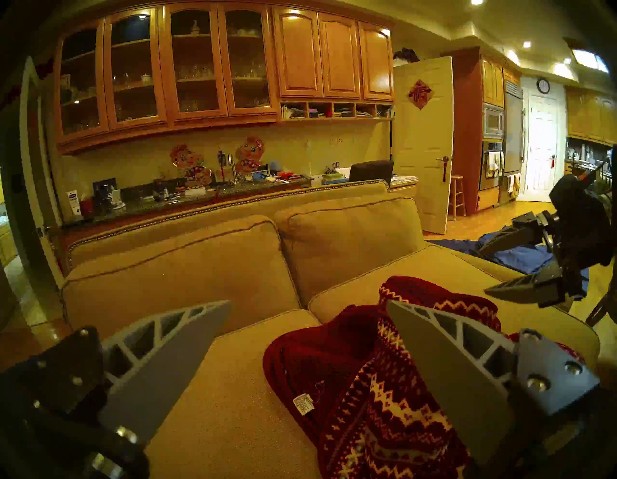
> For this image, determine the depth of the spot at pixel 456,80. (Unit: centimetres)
280.7 cm
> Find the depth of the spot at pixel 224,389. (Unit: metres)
0.415 m
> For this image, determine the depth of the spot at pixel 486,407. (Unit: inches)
2.0 in
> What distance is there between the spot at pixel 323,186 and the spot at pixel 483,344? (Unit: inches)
40.4 in
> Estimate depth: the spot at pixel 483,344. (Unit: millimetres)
65 mm
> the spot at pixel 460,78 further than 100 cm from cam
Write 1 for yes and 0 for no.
1
